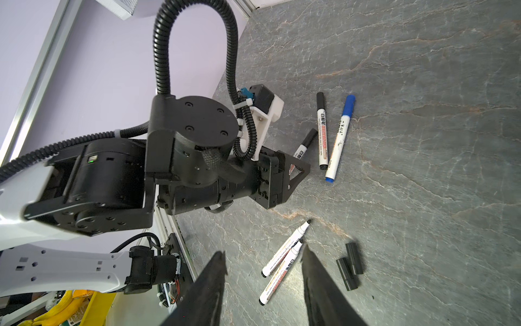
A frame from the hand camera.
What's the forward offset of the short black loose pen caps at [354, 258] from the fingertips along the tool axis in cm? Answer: 9.3 centimetres
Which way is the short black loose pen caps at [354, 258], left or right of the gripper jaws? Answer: right
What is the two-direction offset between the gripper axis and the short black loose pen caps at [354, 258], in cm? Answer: 11.9 centimetres right, then 12.8 centimetres down
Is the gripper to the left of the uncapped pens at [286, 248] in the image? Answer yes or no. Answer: yes
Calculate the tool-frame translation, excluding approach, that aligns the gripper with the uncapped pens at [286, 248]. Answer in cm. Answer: 4.0 centimetres right, then 17.2 centimetres down
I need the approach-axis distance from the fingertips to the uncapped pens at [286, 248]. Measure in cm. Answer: 14.2 centimetres
